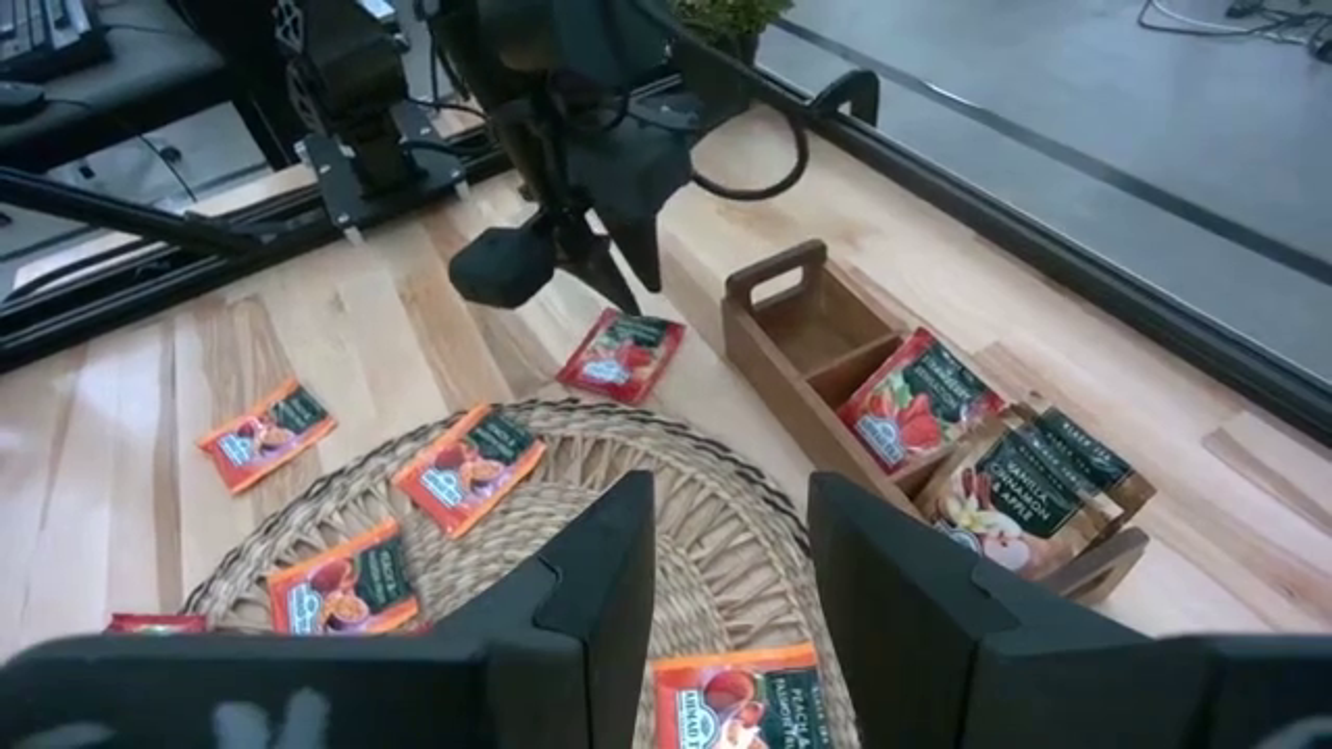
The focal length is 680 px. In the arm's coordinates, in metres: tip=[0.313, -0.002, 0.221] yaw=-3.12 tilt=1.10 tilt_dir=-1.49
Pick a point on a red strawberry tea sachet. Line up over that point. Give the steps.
Red strawberry tea sachet: pixel (923, 402)
Spot straight below the gripper: below the image
Error right in the image ≈ 0.101 m
Error up in the image ≈ 0.168 m
Image right, in the arm's axes = (cos(yaw), sin(yaw)) = (cos(-3.12), sin(-3.12)) = (-1.000, -0.022)
Image up, in the arm's axes = (-sin(yaw), cos(yaw)) = (0.022, -1.000)
Move = error right · image right + error up · image up = 0.101 · (-1.000, -0.022) + 0.168 · (0.022, -1.000) = (-0.097, -0.170) m
New position = tip + move = (0.313, -0.002) + (-0.097, -0.170) = (0.216, -0.172) m
Distance to move = √((-0.097)² + (-0.170)²) = 0.196 m
Lined up before the move (within 0.02 m)? 0.196 ≥ 0.02, so no
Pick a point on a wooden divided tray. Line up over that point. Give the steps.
Wooden divided tray: pixel (812, 336)
Spot straight below the gripper: below the image
Error right in the image ≈ 0.059 m
Error up in the image ≈ 0.260 m
Image right, in the arm's axes = (cos(yaw), sin(yaw)) = (cos(-3.12), sin(-3.12)) = (-1.000, -0.022)
Image up, in the arm's axes = (-sin(yaw), cos(yaw)) = (0.022, -1.000)
Move = error right · image right + error up · image up = 0.059 · (-1.000, -0.022) + 0.260 · (0.022, -1.000) = (-0.053, -0.261) m
New position = tip + move = (0.313, -0.002) + (-0.053, -0.261) = (0.260, -0.263) m
Distance to move = √((-0.053)² + (-0.261)²) = 0.266 m
Lined up before the move (within 0.02 m)? 0.266 ≥ 0.02, so no
